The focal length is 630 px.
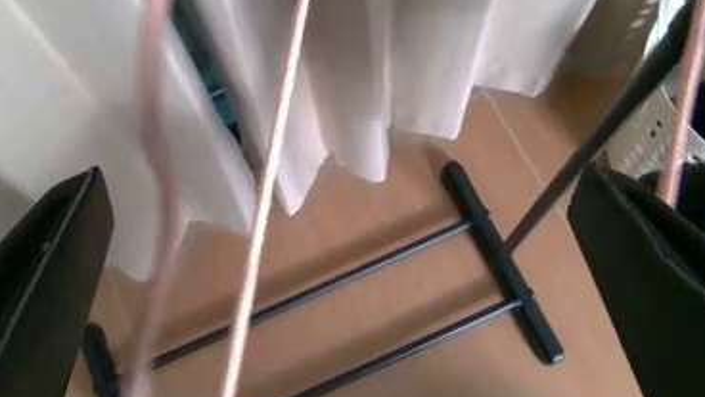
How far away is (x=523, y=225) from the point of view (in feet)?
2.990

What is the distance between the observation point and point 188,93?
2.331 feet

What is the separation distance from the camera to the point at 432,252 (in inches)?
44.99

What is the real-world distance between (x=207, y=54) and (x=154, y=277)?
0.539 meters

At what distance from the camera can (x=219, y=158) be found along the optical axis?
2.852 ft

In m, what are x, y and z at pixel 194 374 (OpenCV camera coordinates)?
(-0.281, 0.313, 1.080)

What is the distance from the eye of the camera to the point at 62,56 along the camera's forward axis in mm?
609

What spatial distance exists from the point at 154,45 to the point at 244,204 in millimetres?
477

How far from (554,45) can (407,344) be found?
1.818ft

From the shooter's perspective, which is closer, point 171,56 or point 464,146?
point 171,56

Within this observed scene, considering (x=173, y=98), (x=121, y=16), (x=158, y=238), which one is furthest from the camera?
(x=158, y=238)

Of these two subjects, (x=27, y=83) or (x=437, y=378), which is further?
(x=437, y=378)

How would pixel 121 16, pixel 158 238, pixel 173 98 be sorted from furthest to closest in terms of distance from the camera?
pixel 158 238 → pixel 173 98 → pixel 121 16

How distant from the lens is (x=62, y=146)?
0.740m

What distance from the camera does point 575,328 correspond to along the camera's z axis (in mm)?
1088

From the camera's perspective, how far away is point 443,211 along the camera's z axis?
1.171m

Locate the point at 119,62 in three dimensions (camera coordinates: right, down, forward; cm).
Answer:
(-24.4, -14.3, 63.9)

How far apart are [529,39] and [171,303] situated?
2.532 feet

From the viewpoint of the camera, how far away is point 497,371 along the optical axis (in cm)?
106.7

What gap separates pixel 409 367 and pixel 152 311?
0.474 meters

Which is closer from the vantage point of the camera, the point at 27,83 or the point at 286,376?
the point at 27,83

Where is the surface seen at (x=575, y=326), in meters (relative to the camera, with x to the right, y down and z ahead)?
(0.377, 0.220, 1.089)

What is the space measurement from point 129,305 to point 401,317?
0.501 m
